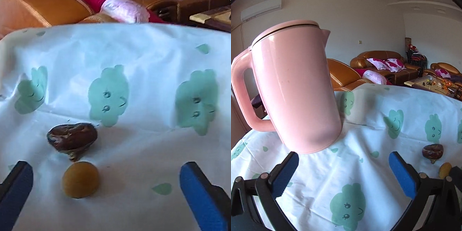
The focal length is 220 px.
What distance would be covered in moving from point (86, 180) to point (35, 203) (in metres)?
0.049

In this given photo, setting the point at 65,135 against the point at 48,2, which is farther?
the point at 48,2

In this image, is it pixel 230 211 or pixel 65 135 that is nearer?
pixel 230 211

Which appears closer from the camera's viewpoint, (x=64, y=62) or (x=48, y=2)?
(x=64, y=62)

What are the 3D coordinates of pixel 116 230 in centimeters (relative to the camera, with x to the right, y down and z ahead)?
(0.1, 7.9, 13.3)

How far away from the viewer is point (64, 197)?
155mm

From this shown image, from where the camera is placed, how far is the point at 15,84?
0.834ft

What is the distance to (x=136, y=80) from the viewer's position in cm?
21.3

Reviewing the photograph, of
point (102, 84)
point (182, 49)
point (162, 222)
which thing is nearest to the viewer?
point (162, 222)

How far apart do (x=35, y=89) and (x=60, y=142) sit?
112mm

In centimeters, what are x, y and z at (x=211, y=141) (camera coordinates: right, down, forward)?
(8.6, 2.4, 17.6)

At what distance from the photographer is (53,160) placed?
18.3 cm

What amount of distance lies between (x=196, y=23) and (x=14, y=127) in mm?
1537

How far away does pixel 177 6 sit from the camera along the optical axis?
6.218 ft

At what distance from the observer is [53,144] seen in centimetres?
17.0

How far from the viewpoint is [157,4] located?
1758mm

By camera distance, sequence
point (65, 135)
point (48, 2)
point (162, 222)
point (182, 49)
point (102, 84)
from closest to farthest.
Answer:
1. point (162, 222)
2. point (65, 135)
3. point (182, 49)
4. point (102, 84)
5. point (48, 2)

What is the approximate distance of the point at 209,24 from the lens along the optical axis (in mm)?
1307

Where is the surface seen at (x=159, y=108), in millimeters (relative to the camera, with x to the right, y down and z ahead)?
(41, -6, 201)

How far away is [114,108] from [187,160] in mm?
90

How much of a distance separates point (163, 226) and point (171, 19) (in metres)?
2.117

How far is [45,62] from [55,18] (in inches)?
32.85

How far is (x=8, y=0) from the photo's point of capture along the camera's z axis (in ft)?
3.406
